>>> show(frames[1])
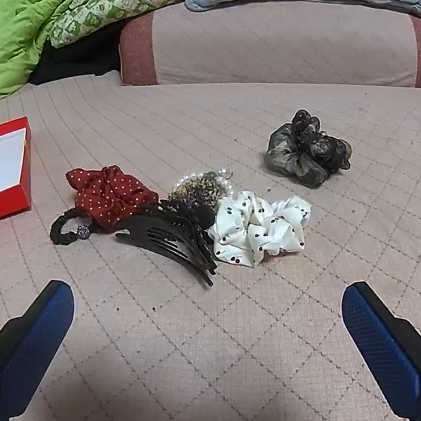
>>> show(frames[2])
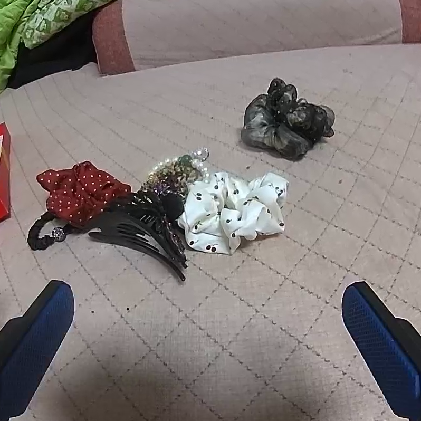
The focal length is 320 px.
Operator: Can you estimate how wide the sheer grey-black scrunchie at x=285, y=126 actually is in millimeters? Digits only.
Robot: 84
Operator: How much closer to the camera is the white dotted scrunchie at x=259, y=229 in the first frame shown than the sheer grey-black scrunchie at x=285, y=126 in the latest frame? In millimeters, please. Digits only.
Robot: 76
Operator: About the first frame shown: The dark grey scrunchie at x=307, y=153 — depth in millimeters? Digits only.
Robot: 347
